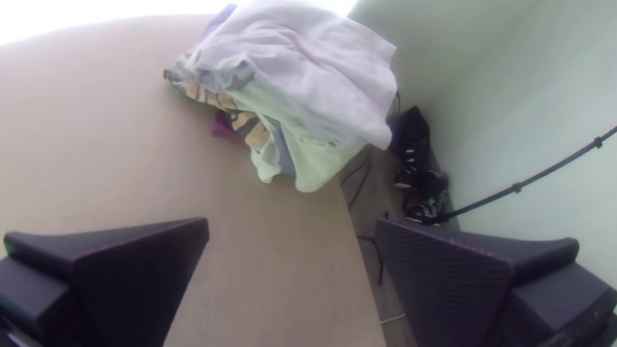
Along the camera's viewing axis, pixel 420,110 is 1.658 metres out.
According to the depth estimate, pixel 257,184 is 0.376 metres from the camera.
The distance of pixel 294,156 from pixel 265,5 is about 0.217 metres.
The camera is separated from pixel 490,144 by 1.270 metres.
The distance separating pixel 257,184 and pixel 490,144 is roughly 1.419 metres.
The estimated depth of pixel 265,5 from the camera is 0.323 metres.
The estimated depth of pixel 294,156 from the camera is 0.348 metres.
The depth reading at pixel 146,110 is 0.349 metres.
